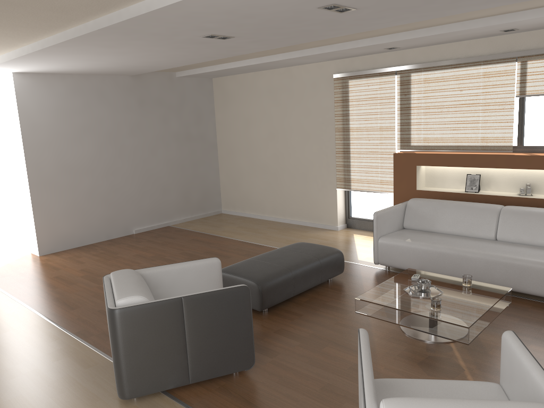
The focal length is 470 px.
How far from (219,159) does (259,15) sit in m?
5.40

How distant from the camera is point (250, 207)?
8475mm

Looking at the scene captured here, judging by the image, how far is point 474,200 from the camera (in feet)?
18.4

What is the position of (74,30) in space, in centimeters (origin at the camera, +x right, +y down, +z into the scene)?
(-168, -148, 402)

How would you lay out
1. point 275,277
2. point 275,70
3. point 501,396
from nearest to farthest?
1. point 501,396
2. point 275,277
3. point 275,70

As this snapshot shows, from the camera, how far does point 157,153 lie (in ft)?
25.9

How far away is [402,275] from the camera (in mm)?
4217

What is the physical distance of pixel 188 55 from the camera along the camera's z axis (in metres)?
5.49

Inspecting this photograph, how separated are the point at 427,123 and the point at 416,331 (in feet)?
10.1

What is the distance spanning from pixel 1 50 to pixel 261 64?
130 inches

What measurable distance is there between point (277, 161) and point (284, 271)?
12.0ft

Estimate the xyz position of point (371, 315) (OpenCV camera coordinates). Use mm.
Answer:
(779, 870, 3684)

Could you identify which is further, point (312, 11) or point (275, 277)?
point (275, 277)

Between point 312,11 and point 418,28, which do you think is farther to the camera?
point 418,28

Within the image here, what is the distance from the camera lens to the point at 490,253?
14.6 ft

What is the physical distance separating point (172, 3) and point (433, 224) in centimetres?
371

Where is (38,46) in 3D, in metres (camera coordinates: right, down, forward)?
(-2.26, -1.52, 4.56)

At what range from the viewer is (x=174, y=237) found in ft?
24.0

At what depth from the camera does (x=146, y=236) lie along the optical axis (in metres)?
7.49

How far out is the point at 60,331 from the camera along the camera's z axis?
4.14 meters

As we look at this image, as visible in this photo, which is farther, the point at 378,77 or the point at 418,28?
the point at 378,77

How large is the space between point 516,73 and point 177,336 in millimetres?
4770

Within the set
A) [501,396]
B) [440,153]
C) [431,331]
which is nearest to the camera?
[501,396]
